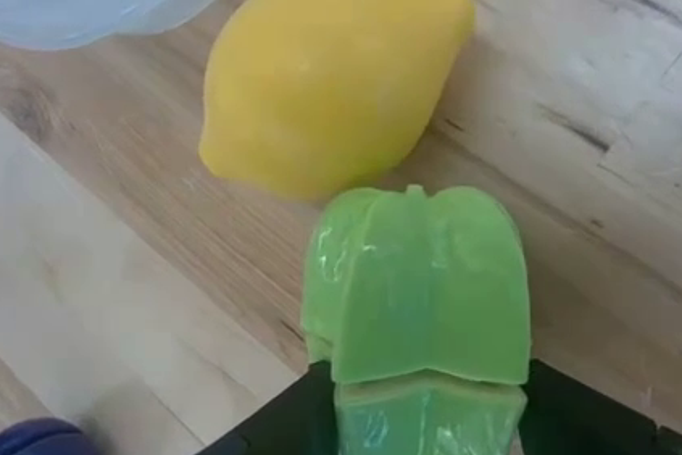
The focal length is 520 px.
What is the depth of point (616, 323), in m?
0.115
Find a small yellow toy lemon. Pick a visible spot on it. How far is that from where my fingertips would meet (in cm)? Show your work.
Where the fingertips would meet: at (431, 379), depth ≈ 10.9 cm
Small yellow toy lemon: at (329, 81), depth ≈ 9.4 cm
Ahead = object depth − fingertip depth = 9.4 − 10.9 = -1.5 cm
Right of the fingertips ≈ -2.0 cm
Down from the fingertips ≈ -5.6 cm
Total distance = √(ahead² + right² + down²) = √((-1.5)² + (-2.0)² + (-5.6)²) = 6.1 cm
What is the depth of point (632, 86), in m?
0.107
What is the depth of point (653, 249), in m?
0.110
